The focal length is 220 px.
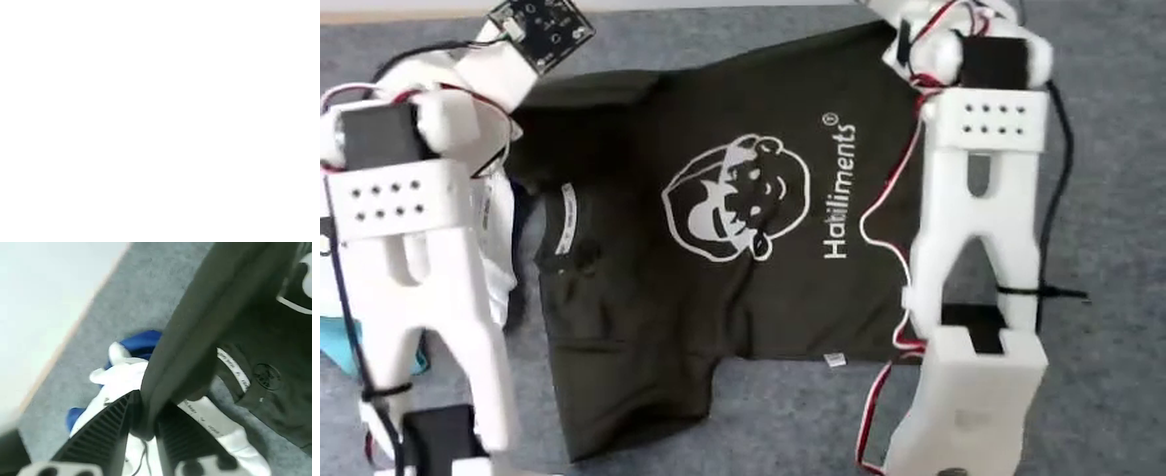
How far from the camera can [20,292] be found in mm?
331

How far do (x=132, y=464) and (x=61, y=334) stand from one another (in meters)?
0.293

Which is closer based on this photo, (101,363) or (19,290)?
(19,290)

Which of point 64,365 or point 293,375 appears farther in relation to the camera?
point 64,365

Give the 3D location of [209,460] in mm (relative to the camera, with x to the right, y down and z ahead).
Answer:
(19, 35, 77)

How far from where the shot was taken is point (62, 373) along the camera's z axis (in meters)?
0.451

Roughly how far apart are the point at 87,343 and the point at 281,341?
1.040ft

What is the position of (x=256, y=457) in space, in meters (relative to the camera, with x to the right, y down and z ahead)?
(0.104, 0.101, 0.227)

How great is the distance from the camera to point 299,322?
0.694 feet

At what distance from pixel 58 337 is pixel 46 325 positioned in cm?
4.0

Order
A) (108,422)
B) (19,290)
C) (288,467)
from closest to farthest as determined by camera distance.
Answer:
(108,422) → (288,467) → (19,290)

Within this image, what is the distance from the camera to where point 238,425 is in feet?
0.832

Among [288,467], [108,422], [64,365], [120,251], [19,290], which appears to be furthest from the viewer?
[64,365]

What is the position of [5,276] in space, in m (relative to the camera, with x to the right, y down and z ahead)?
(-0.207, -0.115, 0.303)

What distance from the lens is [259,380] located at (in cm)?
22.5

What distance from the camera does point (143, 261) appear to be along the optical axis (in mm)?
350

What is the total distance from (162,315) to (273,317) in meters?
0.153

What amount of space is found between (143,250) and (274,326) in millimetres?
235

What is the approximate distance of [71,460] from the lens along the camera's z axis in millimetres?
80

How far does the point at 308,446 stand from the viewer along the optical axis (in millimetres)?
220

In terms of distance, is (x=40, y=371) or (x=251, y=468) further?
(x=40, y=371)

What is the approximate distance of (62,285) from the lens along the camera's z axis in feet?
1.181

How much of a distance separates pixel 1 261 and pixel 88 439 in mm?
308
